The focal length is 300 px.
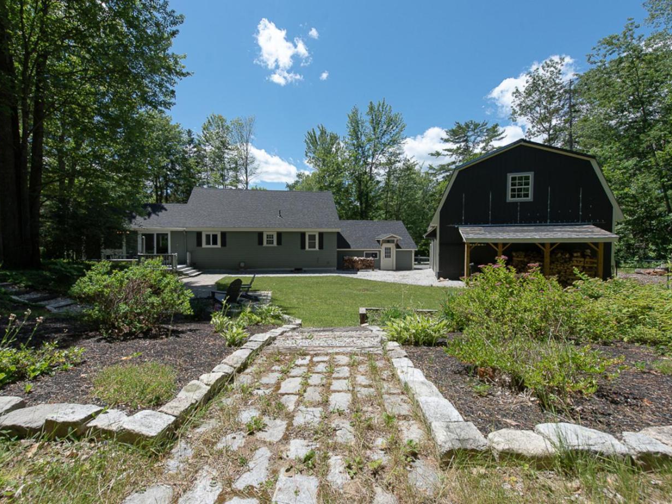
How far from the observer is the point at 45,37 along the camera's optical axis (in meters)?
8.88

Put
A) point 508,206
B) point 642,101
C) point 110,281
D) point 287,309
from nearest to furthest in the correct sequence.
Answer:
point 110,281 → point 287,309 → point 508,206 → point 642,101

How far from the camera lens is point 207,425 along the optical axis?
2355 millimetres

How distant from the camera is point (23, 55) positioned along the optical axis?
9.21m

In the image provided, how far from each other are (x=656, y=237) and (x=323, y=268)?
21.0 metres

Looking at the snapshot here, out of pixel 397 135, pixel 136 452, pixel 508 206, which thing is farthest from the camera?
pixel 397 135

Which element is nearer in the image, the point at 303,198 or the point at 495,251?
the point at 495,251

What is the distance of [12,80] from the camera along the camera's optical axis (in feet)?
26.2

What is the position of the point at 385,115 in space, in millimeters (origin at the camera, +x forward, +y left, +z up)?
(32246, -5157, 14578)

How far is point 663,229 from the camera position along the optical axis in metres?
19.3

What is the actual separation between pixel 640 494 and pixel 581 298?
3397mm

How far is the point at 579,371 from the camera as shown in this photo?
270 centimetres

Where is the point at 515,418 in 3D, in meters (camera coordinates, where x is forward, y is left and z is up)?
(2.45, -1.42, -1.32)

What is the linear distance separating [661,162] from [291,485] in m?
27.0

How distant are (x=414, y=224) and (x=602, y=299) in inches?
1229

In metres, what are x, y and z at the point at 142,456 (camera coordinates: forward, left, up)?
(1.96, 1.33, -1.39)

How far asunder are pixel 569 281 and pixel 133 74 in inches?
766

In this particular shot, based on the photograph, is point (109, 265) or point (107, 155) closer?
point (109, 265)

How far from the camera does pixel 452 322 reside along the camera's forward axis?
17.0 ft

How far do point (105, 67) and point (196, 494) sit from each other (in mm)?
12776

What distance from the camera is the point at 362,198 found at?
34.2 meters

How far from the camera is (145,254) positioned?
1771 centimetres

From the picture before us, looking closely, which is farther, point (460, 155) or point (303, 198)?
point (460, 155)
